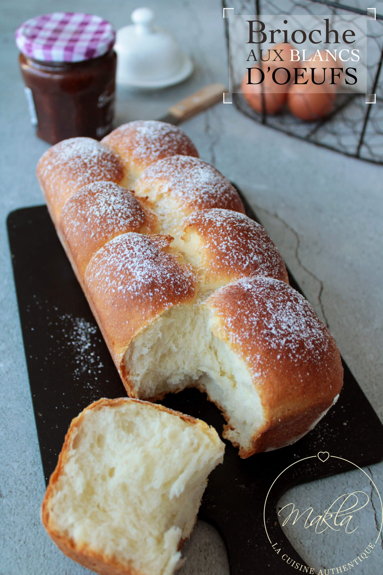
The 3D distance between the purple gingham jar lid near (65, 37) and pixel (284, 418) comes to 14 inches.
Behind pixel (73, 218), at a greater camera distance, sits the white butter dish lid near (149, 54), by 8 inches.
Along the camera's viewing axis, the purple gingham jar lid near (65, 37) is 22 inches out.
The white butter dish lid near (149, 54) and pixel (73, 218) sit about 11 inches from each other.
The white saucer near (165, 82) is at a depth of 28 inches.
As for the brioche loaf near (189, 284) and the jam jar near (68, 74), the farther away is the jam jar.
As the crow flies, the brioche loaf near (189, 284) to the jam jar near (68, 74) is 9 inches.
